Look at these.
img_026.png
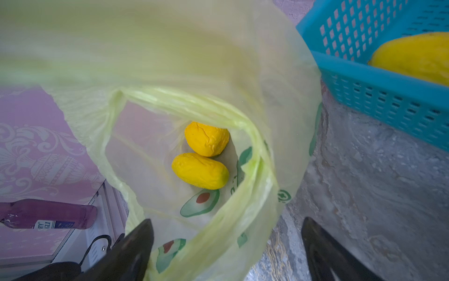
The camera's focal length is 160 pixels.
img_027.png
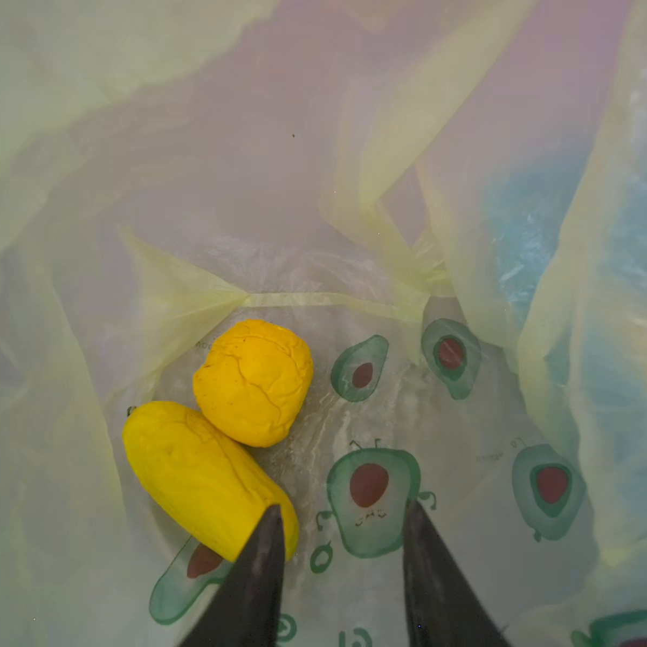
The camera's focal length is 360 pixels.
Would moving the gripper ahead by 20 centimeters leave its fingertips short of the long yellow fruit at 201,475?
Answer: No
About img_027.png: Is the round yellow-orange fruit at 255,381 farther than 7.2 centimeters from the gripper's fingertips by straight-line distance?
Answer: Yes
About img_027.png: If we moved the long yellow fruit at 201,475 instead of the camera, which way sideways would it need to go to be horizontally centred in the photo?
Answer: Right
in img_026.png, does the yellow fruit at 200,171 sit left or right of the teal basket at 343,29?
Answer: Left
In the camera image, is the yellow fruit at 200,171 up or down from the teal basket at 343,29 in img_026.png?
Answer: Down
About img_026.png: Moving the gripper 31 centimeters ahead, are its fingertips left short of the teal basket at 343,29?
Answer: No
